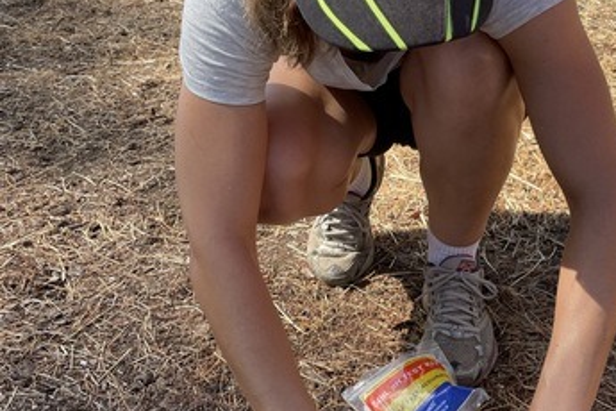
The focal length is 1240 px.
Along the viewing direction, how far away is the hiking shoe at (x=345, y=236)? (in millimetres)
1488 millimetres
